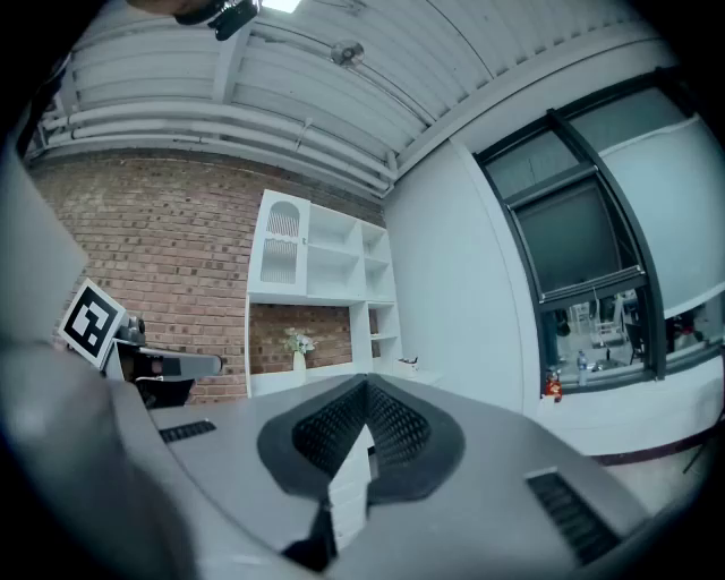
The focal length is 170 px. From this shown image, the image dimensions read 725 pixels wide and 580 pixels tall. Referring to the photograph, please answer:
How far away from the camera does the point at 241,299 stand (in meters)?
0.94

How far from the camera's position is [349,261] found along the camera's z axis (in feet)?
4.14

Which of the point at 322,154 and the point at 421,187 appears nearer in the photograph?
the point at 322,154

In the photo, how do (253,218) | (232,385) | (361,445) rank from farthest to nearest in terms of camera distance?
(253,218) > (232,385) > (361,445)

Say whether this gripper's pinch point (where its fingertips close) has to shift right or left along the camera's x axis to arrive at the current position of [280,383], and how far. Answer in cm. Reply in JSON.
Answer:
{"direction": "left", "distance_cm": 50.9}

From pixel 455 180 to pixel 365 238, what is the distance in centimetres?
94.5

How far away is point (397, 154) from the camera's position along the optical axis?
1.61m

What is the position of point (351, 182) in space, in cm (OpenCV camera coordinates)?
(-14.0, -109.4, 156.0)

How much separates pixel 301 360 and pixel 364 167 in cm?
185.4

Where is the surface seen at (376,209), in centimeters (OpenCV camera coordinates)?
(13.0, -96.2, 189.1)

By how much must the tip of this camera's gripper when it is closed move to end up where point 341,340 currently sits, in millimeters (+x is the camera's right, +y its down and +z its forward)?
(-179, 333, 1187)

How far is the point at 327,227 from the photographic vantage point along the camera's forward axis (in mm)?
1274

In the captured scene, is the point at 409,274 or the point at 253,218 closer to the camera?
the point at 253,218

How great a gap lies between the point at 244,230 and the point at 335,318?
0.95 meters

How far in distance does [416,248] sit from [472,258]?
0.53 metres

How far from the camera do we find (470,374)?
1025 mm

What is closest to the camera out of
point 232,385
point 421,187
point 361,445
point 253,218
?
point 361,445

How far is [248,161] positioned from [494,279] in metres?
2.18

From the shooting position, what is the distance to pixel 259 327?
0.98 m

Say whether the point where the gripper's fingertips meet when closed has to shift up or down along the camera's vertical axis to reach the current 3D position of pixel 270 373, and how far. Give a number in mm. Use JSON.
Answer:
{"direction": "down", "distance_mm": 442}

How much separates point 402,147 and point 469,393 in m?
2.37

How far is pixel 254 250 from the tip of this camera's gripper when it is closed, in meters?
0.92

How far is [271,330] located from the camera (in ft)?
3.35

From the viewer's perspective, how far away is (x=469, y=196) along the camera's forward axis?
3.694 feet

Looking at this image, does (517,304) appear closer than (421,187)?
Yes

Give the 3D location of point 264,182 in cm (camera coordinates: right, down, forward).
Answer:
(-85.2, -91.2, 117.9)

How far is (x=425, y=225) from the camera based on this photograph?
144.4 centimetres
